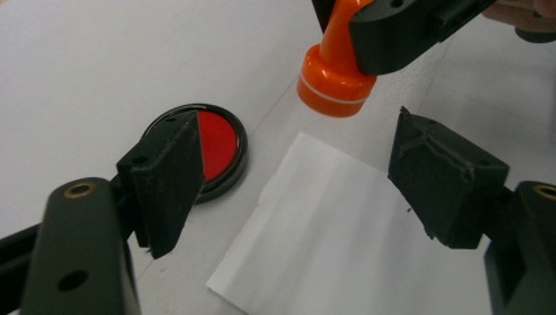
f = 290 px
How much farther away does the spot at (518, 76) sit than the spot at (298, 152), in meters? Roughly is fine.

About 0.04 m.

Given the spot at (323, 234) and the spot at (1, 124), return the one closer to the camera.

The spot at (323, 234).

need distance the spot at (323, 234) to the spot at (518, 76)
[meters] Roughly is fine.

About 0.21 m.

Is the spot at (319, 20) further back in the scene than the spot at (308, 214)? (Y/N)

N.

